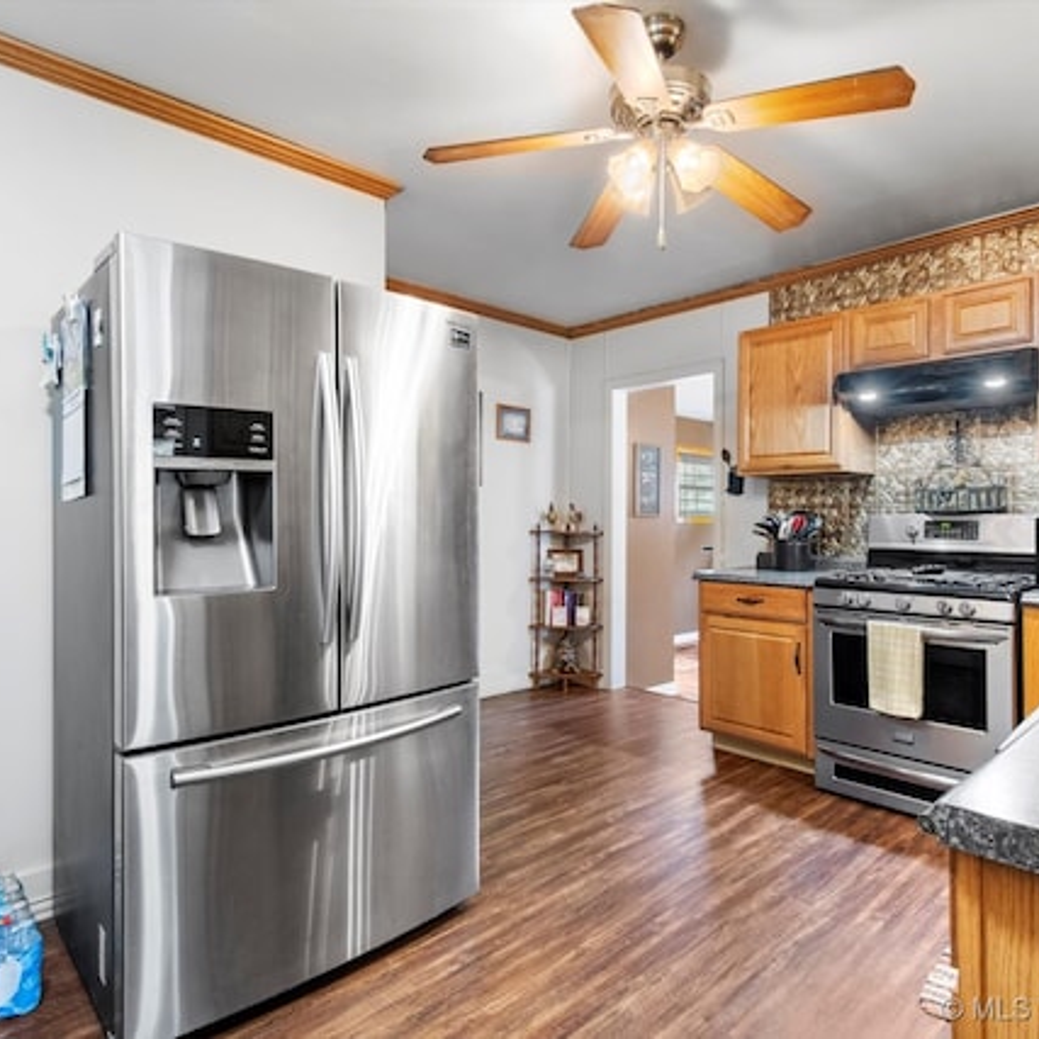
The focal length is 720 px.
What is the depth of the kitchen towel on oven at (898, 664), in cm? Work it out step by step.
Endpoints: (894, 621), (894, 717)
Physical size: about 39.0 cm
Size in the image = 717 - 621 = 96 px
Depth = focal length * physical size / size in the image = 720 * 39.0 / 96 = 292.5 cm
